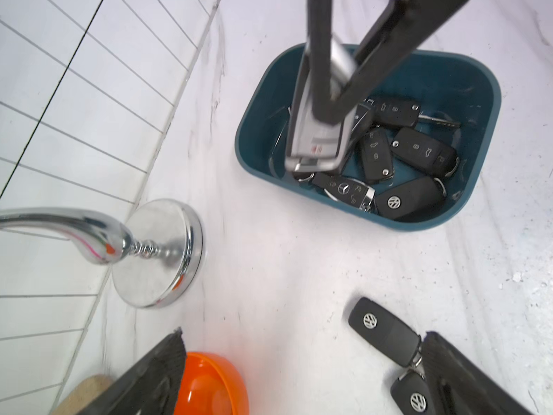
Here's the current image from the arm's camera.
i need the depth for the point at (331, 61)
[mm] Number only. 111
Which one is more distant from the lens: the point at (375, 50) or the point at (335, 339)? point at (335, 339)
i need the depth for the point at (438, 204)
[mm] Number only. 215
